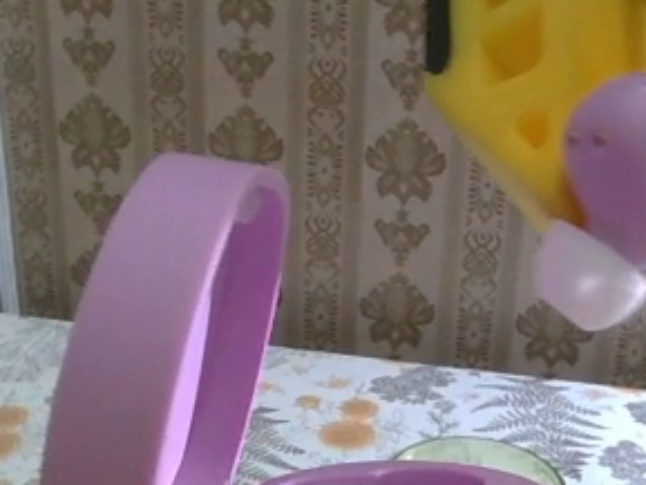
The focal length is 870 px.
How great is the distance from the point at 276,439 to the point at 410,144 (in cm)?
27.8

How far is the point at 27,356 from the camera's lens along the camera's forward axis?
72.3 cm

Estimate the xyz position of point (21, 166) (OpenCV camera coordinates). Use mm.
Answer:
(-275, -68, 832)

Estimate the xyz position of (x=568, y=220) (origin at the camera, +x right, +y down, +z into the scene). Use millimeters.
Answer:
(28, -2, 96)

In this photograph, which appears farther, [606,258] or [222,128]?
[222,128]

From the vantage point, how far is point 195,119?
777 mm

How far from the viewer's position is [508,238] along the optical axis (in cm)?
73.5

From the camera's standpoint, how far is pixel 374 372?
27.73 inches

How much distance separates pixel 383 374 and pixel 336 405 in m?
0.068

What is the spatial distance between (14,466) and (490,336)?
1.319 ft

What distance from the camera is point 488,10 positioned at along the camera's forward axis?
122 millimetres

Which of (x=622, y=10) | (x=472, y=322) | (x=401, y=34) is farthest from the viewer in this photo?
(x=472, y=322)

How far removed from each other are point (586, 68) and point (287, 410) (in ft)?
1.823

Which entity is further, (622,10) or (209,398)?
(622,10)

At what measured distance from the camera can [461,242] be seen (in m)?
0.745

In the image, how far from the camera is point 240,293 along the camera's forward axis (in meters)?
0.095

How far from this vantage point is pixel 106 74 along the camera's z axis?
2.579ft

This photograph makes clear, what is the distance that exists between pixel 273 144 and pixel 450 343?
0.767 ft

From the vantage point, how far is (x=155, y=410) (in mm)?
56

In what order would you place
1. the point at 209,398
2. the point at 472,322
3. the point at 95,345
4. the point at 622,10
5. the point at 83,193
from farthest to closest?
the point at 83,193 → the point at 472,322 → the point at 622,10 → the point at 209,398 → the point at 95,345

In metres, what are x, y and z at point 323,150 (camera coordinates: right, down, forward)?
(0.002, -0.077, 0.755)

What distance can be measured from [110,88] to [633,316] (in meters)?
0.495

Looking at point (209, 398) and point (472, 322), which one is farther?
point (472, 322)
